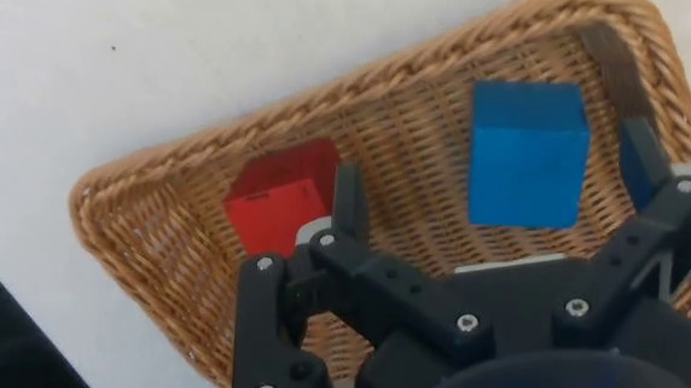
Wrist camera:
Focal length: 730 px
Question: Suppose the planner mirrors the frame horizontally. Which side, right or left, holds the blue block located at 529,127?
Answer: left

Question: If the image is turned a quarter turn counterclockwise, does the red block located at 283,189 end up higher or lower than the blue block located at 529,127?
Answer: lower

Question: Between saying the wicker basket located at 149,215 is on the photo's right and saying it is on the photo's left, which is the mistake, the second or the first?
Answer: the first

